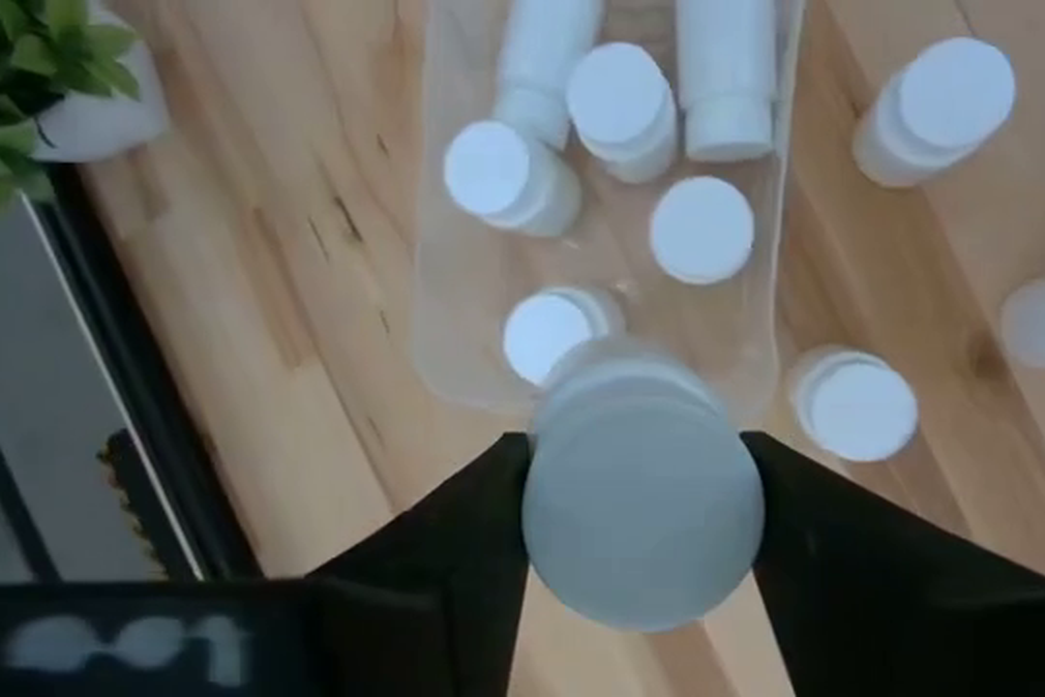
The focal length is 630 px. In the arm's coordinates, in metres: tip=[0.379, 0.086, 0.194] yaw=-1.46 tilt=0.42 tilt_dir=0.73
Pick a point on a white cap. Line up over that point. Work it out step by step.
White cap: pixel (703, 223)
Where the gripper would land: (643, 464)
Gap right in the picture ≈ 0.002 m
Gap up in the picture ≈ 0.064 m
Picture right, in the arm's axes = (cos(yaw), sin(yaw)) = (cos(-1.46), sin(-1.46)) = (0.111, -0.994)
Picture up, in the arm's axes = (-sin(yaw), cos(yaw)) = (0.994, 0.111)
Move = gap right · picture right + gap up · picture up = 0.002 · (0.111, -0.994) + 0.064 · (0.994, 0.111) = (0.064, 0.005) m
Goal = tip + move = (0.379, 0.086) + (0.064, 0.005) = (0.443, 0.091) m
Distance to move = √(0.064² + 0.005²) = 0.064 m
Lined up to begin with (within 0.02 m)? 0.064 ≥ 0.02, so no
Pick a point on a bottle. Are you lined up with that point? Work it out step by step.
Bottle: pixel (939, 113)
Where the gripper would land: (643, 464)
Gap right in the picture ≈ 0.080 m
Gap up in the picture ≈ 0.099 m
Picture right, in the arm's axes = (cos(yaw), sin(yaw)) = (cos(-1.46), sin(-1.46)) = (0.111, -0.994)
Picture up, in the arm's axes = (-sin(yaw), cos(yaw)) = (0.994, 0.111)
Move = gap right · picture right + gap up · picture up = 0.080 · (0.111, -0.994) + 0.099 · (0.994, 0.111) = (0.107, -0.069) m
Goal = tip + move = (0.379, 0.086) + (0.107, -0.069) = (0.486, 0.017) m
Distance to move = √(0.107² + (-0.069)²) = 0.127 m
Lined up (within 0.02 m)? 0.127 ≥ 0.02, so no
